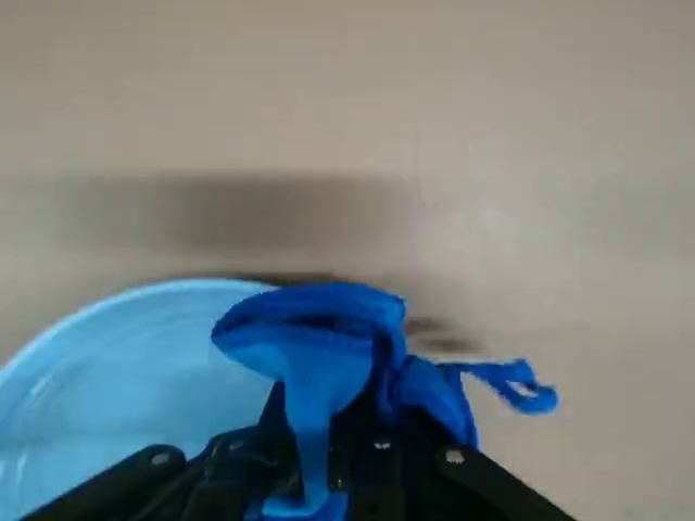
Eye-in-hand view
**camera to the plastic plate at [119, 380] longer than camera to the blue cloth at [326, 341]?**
yes

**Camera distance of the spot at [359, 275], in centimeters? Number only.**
17.5

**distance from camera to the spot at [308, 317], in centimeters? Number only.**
14.2

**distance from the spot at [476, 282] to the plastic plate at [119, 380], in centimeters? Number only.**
15.3

